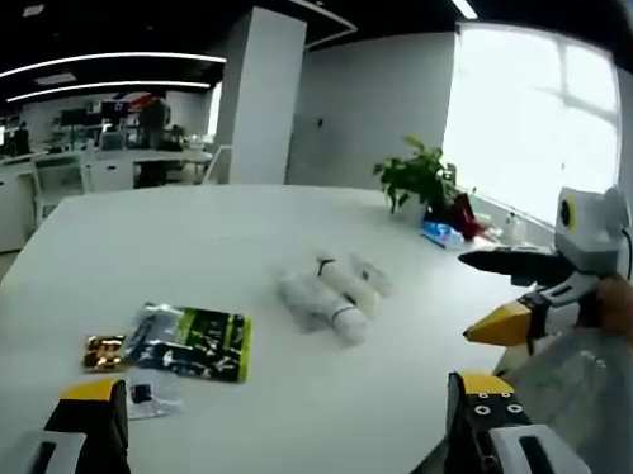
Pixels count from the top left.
Query: camera to pixel x=400, y=270 distance pls
Result: 611 millimetres
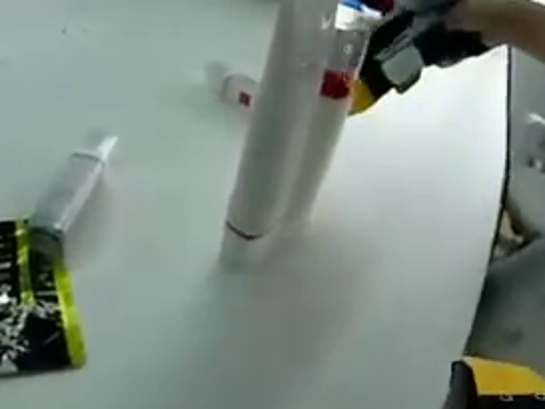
Query: camera to pixel x=450, y=142 distance pls
Result: 540 millimetres
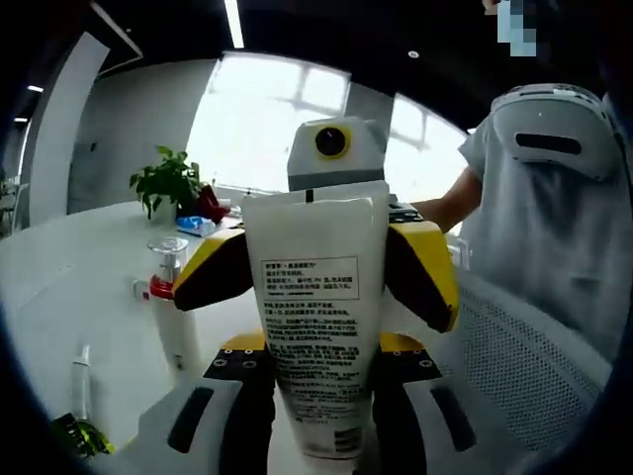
Query: camera to pixel x=328, y=290 distance pls
Result: 71 millimetres
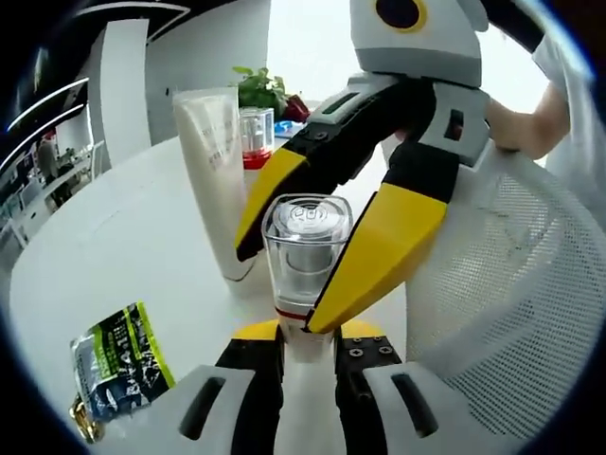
Query: camera to pixel x=429, y=81 distance pls
Result: 73 millimetres
